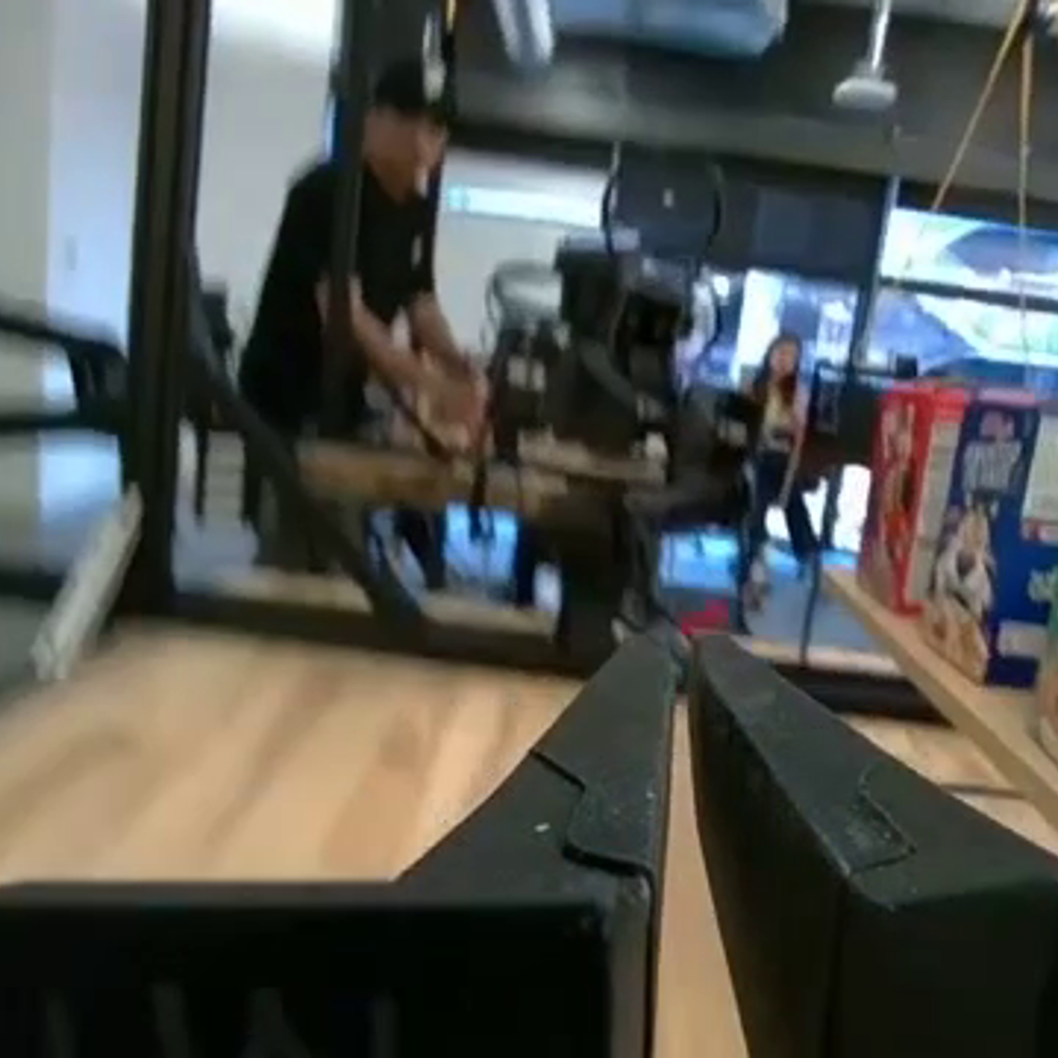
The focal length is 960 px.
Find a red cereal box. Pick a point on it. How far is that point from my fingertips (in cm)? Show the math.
Where the fingertips would meet: at (700, 686), depth ~ 10.9 cm
Red cereal box: at (921, 409), depth ~ 50.7 cm
Ahead = object depth - fingertip depth = 50.7 - 10.9 = 39.8 cm
Right of the fingertips ~ 15.6 cm
Down from the fingertips ~ -7.9 cm
Total distance = sqrt(ahead**2 + right**2 + down**2) = sqrt(39.8**2 + 15.6**2 + (-7.9)**2) = 43.5 cm
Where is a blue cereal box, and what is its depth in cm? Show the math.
Position in the image: (1027, 442)
Opposite edges: (969, 675), (1036, 398)
Span in pixels = sqrt((1036 - 969)**2 + (675 - 398)**2) = 285 px
True span ~ 12.1 cm
Depth = focal length * true span / span in pixels = 960 * 12.1 / 285 = 40.8 cm
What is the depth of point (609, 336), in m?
0.631
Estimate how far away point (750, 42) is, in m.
4.177
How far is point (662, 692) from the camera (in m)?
0.088
